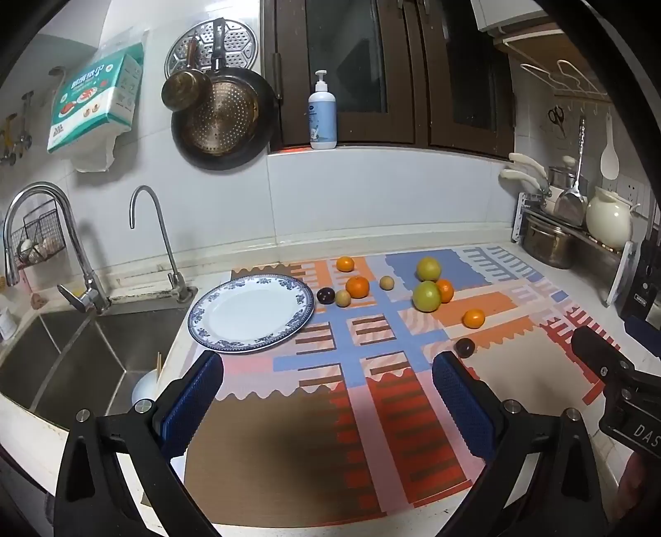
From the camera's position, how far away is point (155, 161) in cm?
42.1

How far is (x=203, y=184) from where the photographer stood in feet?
1.554

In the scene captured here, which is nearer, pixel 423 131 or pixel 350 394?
pixel 350 394

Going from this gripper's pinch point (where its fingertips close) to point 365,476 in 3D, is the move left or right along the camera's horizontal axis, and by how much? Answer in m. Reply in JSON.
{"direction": "right", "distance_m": 0.035}

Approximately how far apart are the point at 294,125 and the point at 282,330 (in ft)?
1.482

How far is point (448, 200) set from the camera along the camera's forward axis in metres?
0.579

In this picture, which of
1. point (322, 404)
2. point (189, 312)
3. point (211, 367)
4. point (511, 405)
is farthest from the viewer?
point (189, 312)

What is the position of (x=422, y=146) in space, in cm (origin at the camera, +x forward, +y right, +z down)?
(56.5, 25.0, -35.0)

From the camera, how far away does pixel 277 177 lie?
19.55 inches

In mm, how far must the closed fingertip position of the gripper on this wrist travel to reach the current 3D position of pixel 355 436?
153

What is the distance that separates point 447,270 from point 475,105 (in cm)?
51.9

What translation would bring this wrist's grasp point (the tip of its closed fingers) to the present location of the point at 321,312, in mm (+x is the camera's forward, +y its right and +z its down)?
(277, -8, 17)

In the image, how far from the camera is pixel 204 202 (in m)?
0.493

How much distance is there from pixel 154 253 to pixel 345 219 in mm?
479

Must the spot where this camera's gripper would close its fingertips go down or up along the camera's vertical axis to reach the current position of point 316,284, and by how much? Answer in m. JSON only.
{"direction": "up", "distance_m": 0.026}

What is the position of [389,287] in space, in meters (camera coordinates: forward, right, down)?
(0.448, 0.113, 0.013)

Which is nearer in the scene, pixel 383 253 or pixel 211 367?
pixel 211 367

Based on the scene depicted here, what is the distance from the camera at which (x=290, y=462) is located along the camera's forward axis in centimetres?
19.6

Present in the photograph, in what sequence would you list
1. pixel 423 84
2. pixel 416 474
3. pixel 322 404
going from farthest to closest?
pixel 423 84, pixel 322 404, pixel 416 474

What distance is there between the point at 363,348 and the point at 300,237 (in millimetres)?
325

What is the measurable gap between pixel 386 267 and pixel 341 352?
25.9 centimetres

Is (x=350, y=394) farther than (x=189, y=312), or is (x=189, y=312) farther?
(x=189, y=312)

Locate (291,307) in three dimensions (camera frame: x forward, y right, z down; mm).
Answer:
(414, -58, 44)

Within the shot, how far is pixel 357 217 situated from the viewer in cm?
57.0

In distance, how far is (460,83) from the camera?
1.566 ft

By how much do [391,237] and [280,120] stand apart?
0.384 metres

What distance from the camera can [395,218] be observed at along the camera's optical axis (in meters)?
0.586
